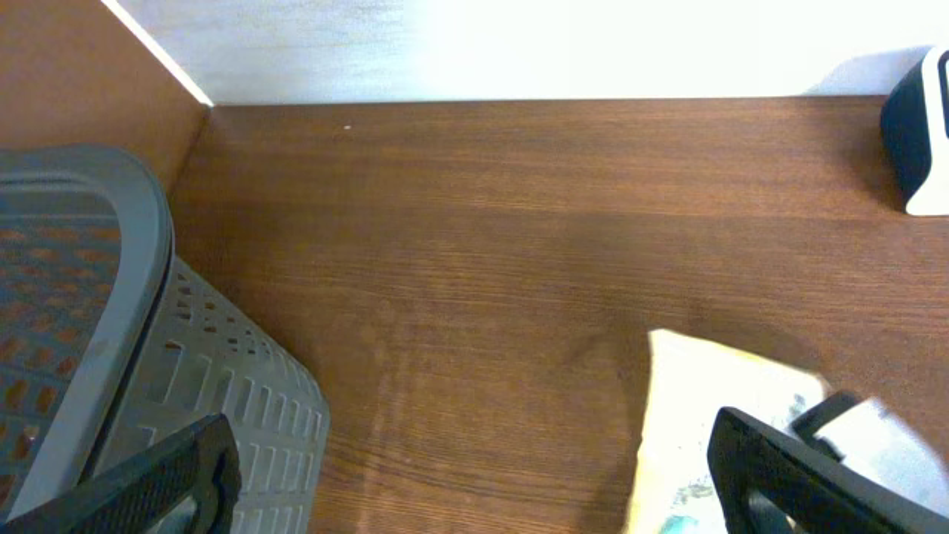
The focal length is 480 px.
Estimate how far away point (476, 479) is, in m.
0.395
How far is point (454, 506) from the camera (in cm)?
38.9
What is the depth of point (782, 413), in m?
0.376
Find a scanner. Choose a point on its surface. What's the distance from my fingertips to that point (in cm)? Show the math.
Where the fingertips would meet: at (472, 438), depth: about 9.5 cm
Scanner: at (924, 134), depth: about 40.4 cm
Ahead = object depth - fingertip depth = 40.4 - 9.5 = 30.9 cm
Right of the fingertips: about 38.0 cm
Down from the fingertips: about -14.8 cm
Total distance = sqrt(ahead^2 + right^2 + down^2) = sqrt(30.9^2 + 38.0^2 + (-14.8)^2) = 51.2 cm
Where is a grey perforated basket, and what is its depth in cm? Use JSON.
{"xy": [134, 341], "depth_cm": 17.5}
